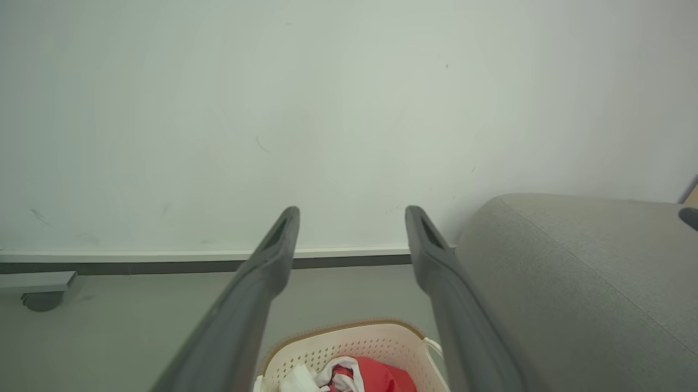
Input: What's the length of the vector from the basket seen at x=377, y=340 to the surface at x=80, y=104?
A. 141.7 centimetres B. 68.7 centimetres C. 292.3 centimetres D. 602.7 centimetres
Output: B
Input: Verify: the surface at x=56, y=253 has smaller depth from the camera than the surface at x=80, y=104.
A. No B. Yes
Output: A
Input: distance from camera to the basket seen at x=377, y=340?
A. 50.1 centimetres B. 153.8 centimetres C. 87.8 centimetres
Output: A
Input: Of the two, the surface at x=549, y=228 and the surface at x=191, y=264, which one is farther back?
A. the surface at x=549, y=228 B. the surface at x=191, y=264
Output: B
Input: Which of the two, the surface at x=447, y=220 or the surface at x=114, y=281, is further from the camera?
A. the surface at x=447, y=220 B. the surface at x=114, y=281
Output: A
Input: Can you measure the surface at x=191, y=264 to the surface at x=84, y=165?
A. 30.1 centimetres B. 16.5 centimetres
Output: A
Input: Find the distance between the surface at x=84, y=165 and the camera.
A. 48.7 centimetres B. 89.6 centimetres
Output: A
